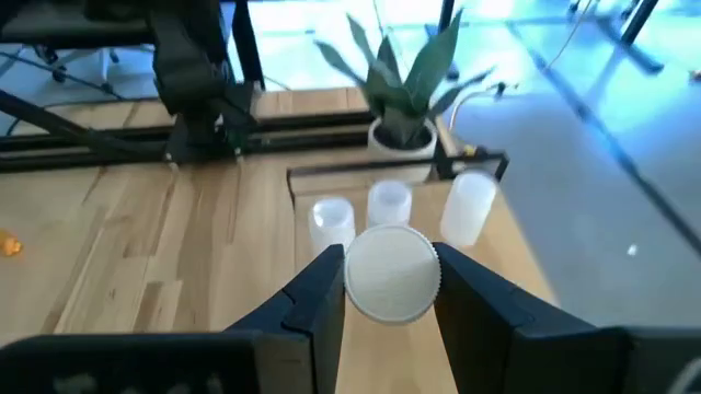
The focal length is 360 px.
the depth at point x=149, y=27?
About 0.468 m
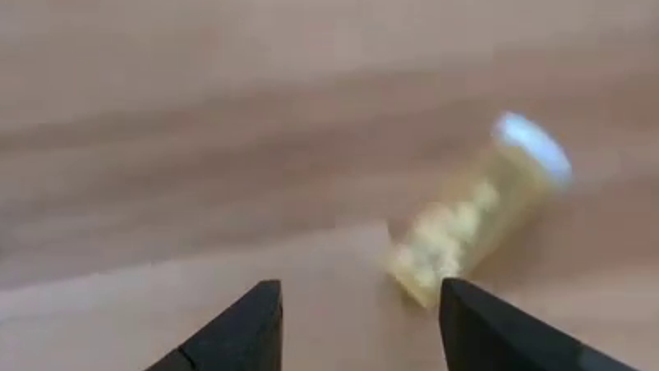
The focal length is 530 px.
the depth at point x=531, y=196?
About 0.189 m
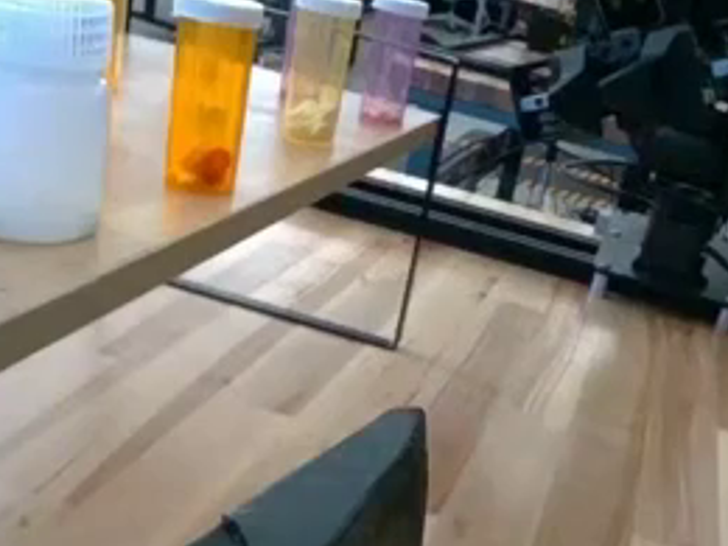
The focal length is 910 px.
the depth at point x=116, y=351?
About 0.514 m
